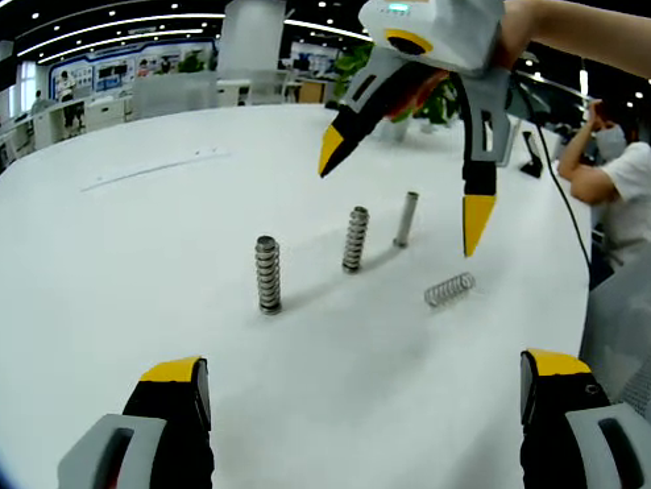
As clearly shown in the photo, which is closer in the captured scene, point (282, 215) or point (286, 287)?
point (286, 287)

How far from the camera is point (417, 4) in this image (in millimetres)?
93

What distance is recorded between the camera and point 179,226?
10.98 inches

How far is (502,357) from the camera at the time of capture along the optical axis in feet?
0.558

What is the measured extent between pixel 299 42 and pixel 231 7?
1.849 m

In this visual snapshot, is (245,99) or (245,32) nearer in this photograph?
(245,99)

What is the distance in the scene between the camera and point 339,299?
21.8 centimetres

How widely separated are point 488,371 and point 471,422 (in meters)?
0.046

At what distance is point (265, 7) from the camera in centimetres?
367.3

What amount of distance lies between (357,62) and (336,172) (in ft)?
1.356

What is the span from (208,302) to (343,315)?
10.3 cm

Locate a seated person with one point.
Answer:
(620, 191)

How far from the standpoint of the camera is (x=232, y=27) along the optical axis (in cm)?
368.1

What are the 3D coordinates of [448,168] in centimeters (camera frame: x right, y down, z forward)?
(27.0, -16.9, 56.0)

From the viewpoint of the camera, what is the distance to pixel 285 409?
14.0cm

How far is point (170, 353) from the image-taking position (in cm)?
15.7

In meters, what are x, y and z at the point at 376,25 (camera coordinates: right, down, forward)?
(0.023, -0.117, 0.115)

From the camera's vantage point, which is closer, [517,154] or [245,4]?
[517,154]
